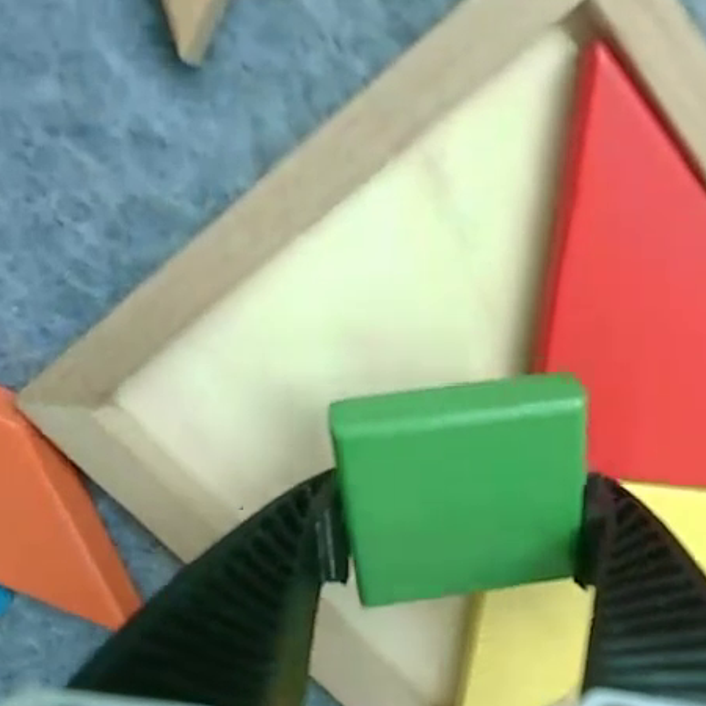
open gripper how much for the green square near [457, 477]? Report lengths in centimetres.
I'd put it at 4.1 centimetres.
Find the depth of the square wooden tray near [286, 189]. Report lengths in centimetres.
Somewhere near 10.6 centimetres.
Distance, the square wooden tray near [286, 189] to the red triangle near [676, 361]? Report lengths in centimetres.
About 6.7 centimetres.
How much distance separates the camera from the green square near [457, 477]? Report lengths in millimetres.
100 millimetres from the camera.
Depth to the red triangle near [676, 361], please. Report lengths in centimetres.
It's 11.3 centimetres away.
